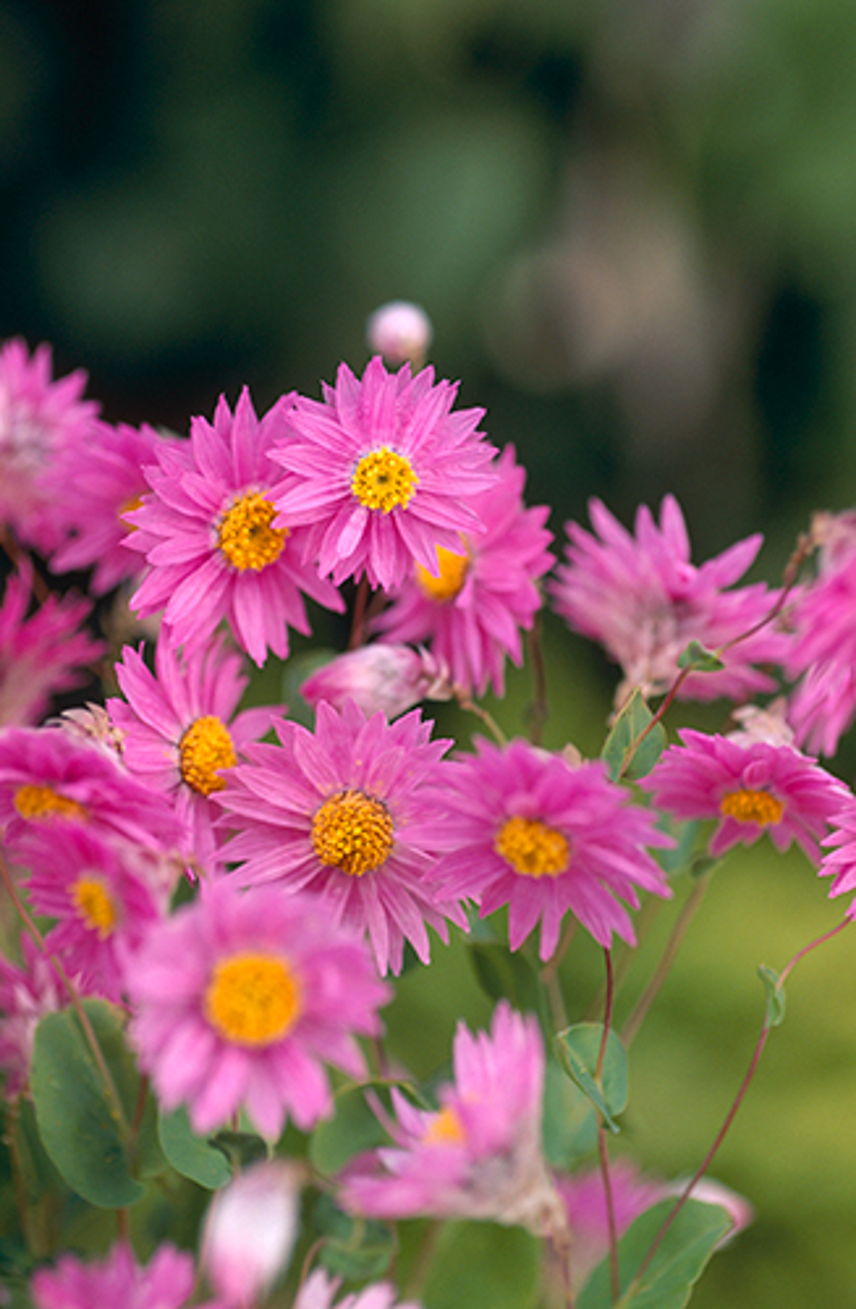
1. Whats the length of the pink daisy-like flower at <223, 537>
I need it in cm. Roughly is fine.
3 cm
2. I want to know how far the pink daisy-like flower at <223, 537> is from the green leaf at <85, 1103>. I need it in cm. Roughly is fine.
7 cm
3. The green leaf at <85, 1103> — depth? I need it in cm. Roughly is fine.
24 cm
